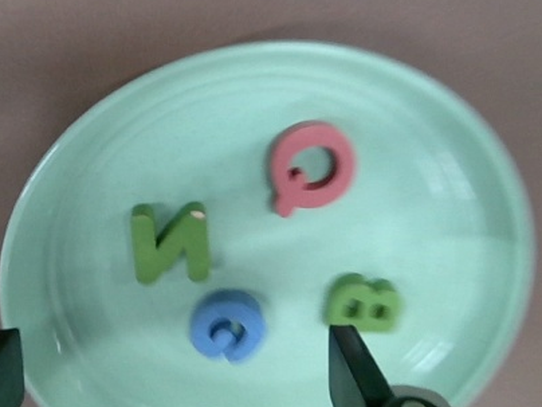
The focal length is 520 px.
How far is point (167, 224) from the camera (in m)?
0.206
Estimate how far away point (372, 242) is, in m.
0.211
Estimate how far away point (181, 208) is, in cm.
20.3
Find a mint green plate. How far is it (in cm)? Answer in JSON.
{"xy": [431, 218], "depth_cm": 20.7}
